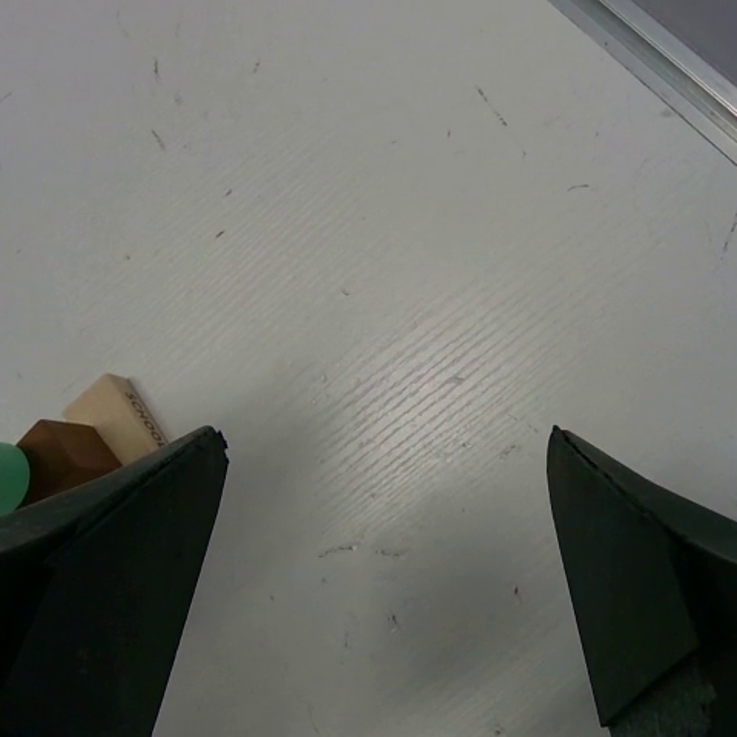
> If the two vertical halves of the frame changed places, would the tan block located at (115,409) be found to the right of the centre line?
yes
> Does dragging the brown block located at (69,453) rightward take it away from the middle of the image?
no
